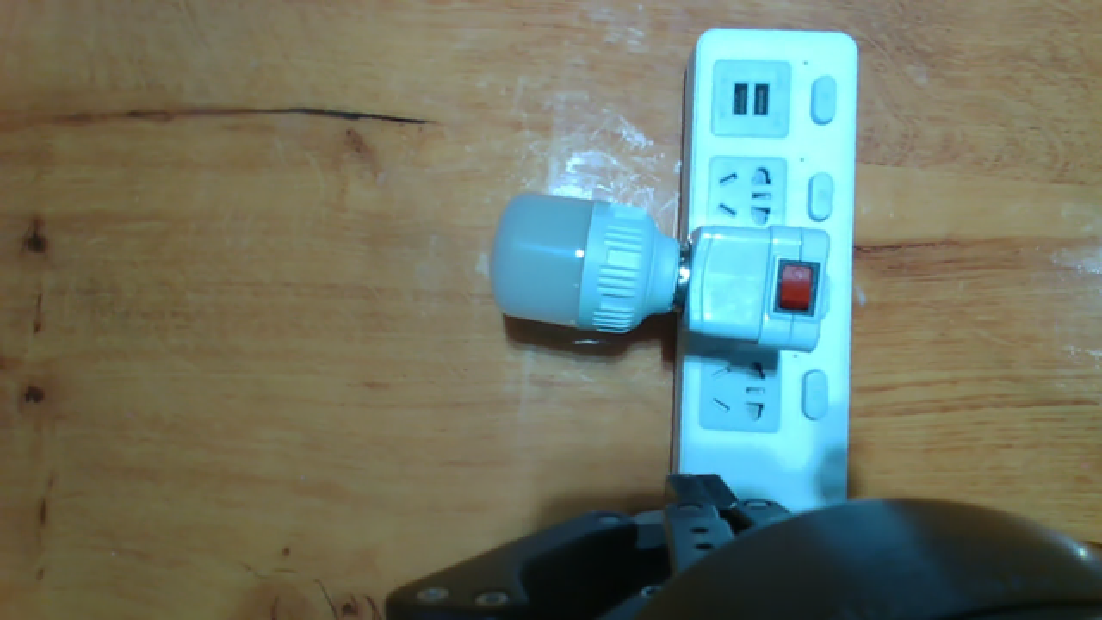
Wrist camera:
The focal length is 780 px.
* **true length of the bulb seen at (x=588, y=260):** 68mm
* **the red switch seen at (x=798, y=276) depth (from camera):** 265mm
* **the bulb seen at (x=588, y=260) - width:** 47mm
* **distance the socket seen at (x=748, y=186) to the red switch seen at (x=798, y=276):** 81mm
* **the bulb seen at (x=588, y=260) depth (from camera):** 275mm
